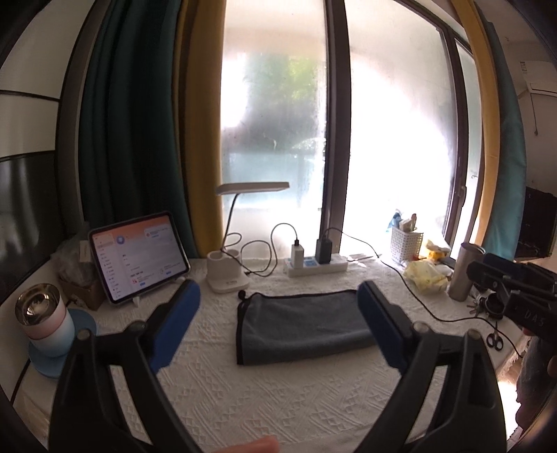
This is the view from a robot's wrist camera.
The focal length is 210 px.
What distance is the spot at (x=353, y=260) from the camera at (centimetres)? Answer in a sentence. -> The spot at (x=353, y=260) sits 68.0 cm from the camera.
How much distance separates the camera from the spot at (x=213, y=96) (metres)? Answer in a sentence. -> The estimated depth of the spot at (x=213, y=96) from the camera is 0.444 m.
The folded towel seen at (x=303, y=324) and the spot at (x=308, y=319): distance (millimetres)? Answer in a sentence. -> The distance from the folded towel seen at (x=303, y=324) to the spot at (x=308, y=319) is 21 mm.
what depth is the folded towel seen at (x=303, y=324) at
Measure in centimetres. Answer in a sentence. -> Along the camera's viewing axis, the folded towel seen at (x=303, y=324) is 39.1 cm out.
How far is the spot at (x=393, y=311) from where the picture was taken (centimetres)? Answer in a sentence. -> Seen from the camera, the spot at (x=393, y=311) lies at a depth of 7.8 cm.
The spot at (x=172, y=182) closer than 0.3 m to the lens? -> Nope
